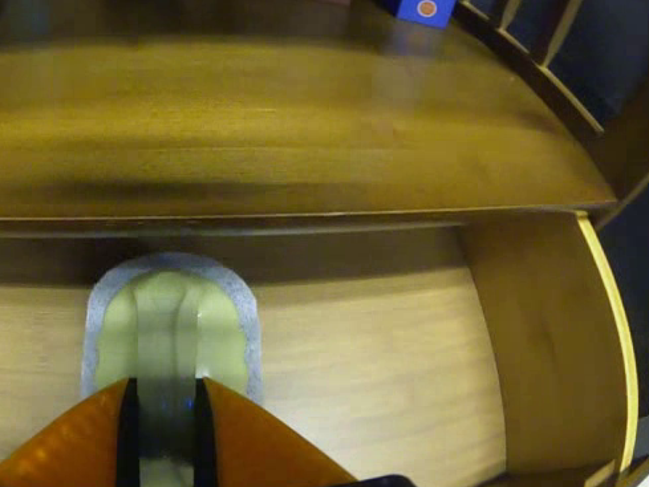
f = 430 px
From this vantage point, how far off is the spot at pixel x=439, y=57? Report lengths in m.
Looks like 0.244 metres.
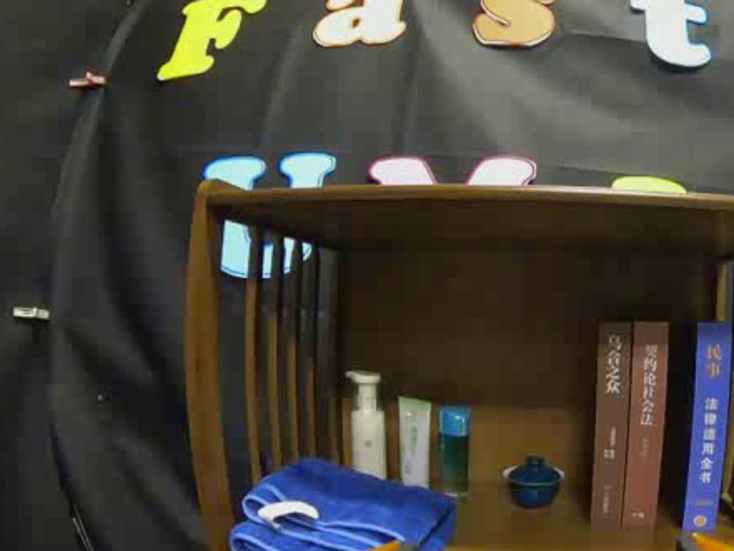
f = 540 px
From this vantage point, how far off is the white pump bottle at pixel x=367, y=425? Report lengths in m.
Looks like 0.663 metres.
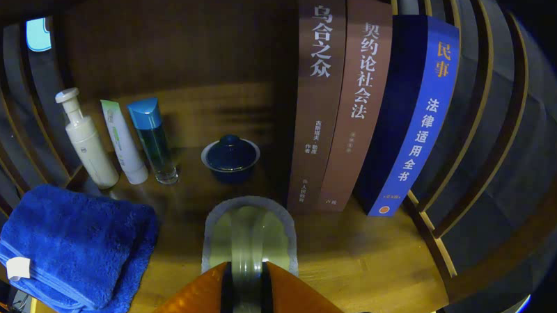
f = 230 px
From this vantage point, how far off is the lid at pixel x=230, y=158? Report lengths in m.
Looks like 0.281 metres.
